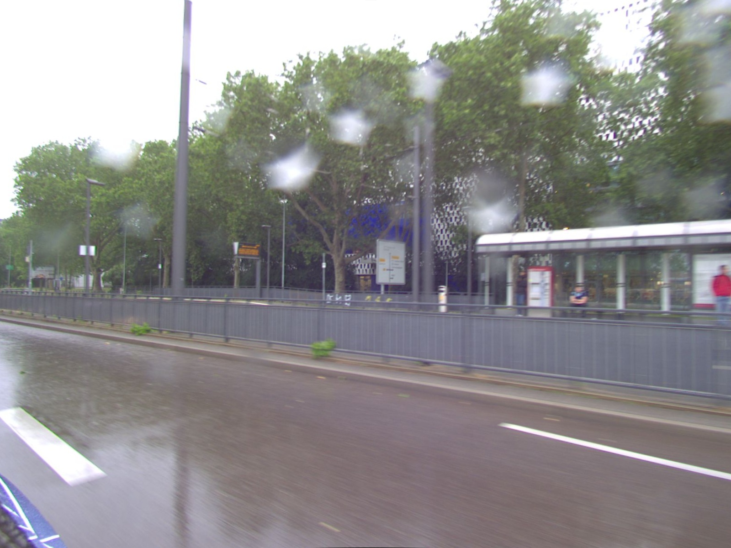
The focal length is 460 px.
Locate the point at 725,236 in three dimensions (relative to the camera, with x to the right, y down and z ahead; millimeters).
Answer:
(10465, -1068, 13033)

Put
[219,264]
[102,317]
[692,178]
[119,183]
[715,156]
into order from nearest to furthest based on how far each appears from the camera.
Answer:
[102,317] → [692,178] → [715,156] → [119,183] → [219,264]

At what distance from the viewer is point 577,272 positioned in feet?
56.8

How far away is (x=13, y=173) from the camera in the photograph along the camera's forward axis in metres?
64.4

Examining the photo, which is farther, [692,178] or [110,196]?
[110,196]

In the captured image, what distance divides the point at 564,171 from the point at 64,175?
215 ft

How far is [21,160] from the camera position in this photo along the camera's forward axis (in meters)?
65.7

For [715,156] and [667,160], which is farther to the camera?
[715,156]

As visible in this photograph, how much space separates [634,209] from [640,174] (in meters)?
2.37

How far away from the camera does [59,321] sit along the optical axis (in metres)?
15.5

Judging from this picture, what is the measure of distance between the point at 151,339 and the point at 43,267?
86.1 m

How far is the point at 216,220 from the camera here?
4650cm

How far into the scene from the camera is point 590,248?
16.9 meters

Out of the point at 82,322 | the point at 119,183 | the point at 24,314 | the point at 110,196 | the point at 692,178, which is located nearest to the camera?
the point at 82,322

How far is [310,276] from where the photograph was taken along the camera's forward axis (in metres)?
55.1

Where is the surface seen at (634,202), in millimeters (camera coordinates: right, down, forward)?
(14743, -3790, 24699)

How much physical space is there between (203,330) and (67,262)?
8320 cm

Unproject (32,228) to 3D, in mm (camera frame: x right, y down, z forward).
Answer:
(-55355, -7396, 76774)

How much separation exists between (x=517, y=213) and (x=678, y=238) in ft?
58.6

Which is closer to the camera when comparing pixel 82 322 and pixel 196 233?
pixel 82 322

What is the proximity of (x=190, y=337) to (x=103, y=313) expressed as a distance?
4790 millimetres

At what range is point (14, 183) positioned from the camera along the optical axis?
195ft

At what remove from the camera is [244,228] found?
39.6 meters
